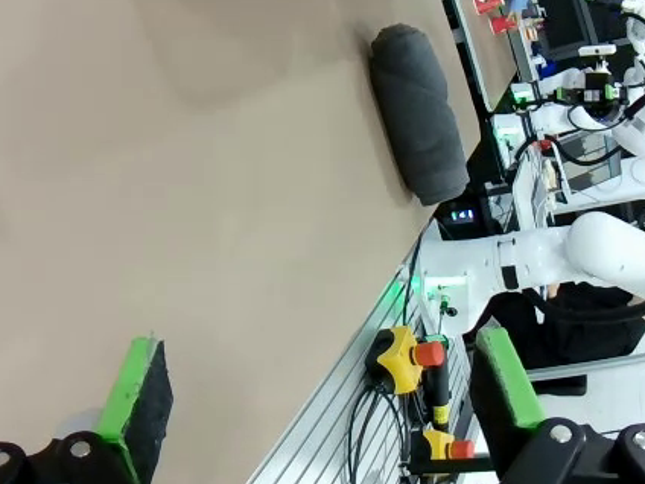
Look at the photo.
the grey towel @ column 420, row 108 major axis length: 8.5 inches
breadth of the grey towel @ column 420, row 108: 3.2 inches
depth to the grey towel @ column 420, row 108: 23.9 inches
